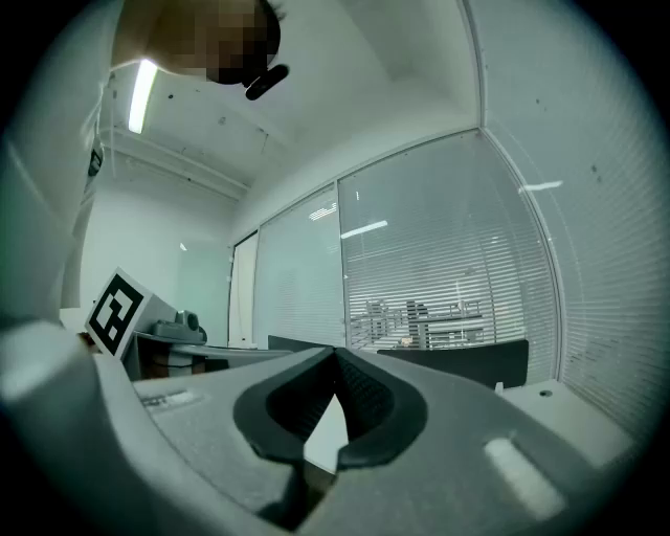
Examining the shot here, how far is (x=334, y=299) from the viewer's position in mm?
1143

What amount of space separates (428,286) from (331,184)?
1.21 m

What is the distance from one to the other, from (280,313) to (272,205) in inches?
53.35

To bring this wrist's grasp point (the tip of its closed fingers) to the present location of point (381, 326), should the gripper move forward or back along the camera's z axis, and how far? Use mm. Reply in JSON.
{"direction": "forward", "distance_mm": 815}

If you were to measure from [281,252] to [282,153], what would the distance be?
72.03 inches

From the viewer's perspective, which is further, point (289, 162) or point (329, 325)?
point (289, 162)

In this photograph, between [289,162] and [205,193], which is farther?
[205,193]

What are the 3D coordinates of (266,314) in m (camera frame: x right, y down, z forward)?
(-0.743, 0.505, 1.577)

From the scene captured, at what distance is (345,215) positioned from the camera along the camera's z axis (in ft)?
4.06

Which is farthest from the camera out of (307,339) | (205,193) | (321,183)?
(205,193)

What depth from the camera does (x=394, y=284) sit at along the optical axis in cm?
92.8

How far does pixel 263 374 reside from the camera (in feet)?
0.22

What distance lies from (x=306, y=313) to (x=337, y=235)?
69.4 cm

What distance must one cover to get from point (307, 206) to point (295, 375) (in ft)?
5.38

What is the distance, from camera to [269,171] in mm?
2253

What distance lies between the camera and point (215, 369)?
79mm

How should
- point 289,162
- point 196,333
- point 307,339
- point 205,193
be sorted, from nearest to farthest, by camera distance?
point 196,333, point 307,339, point 289,162, point 205,193

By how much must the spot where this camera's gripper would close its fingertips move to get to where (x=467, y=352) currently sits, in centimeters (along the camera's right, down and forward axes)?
(65.4, 36.4, 48.1)

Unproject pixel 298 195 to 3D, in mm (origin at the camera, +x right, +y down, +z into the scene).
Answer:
(-406, -795, 1623)

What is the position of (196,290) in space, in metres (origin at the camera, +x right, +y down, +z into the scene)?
(-2.130, 0.351, 1.939)

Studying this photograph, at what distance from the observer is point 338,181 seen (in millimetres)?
1352

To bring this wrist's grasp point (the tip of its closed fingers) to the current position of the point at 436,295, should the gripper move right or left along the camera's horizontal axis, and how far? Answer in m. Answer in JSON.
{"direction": "right", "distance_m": 0.561}

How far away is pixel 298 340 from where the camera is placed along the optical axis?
48.12 inches

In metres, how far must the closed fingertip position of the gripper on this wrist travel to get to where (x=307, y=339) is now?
1.24

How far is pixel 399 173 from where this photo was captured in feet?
3.40

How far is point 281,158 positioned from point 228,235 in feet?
5.28

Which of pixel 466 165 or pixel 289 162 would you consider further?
pixel 289 162
